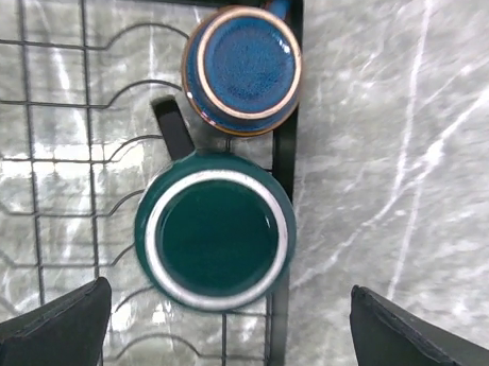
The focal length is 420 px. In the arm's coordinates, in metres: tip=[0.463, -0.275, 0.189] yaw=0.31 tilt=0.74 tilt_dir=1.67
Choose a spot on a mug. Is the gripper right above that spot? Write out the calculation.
Mug: at (216, 229)
Spot straight below the gripper: (212, 260)
Offset right in the picture ≈ 0.002 m
Offset up in the picture ≈ 0.015 m
Picture right, in the arm's axes = (cos(yaw), sin(yaw)) = (cos(0.31), sin(0.31)) = (0.952, 0.305)
Picture up, in the arm's axes = (-sin(yaw), cos(yaw)) = (-0.305, 0.952)
Move = offset right × picture right + offset up × picture up = 0.002 × (0.952, 0.305) + 0.015 × (-0.305, 0.952) = (-0.003, 0.015) m
Goal = tip + move = (0.463, -0.275) + (-0.003, 0.015) = (0.460, -0.260) m
Length of the move = √((-0.003)² + 0.015²) = 0.015 m
Lined up (within 0.02 m)? 0.015 < 0.02, so yes
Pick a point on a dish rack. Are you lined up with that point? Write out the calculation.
Dish rack: at (27, 181)
Spot straight below the gripper: (212, 260)
Offset right in the picture ≈ -0.119 m
Offset up in the picture ≈ 0.037 m
Picture right, in the arm's axes = (cos(yaw), sin(yaw)) = (cos(0.31), sin(0.31)) = (0.952, 0.305)
Picture up, in the arm's axes = (-sin(yaw), cos(yaw)) = (-0.305, 0.952)
Move = offset right × picture right + offset up × picture up = -0.119 × (0.952, 0.305) + 0.037 × (-0.305, 0.952) = (-0.125, -0.001) m
Goal = tip + move = (0.463, -0.275) + (-0.125, -0.001) = (0.338, -0.276) m
Length of the move = √((-0.125)² + (-0.001)²) = 0.125 m
Lined up (within 0.02 m)? 0.125 ≥ 0.02, so no
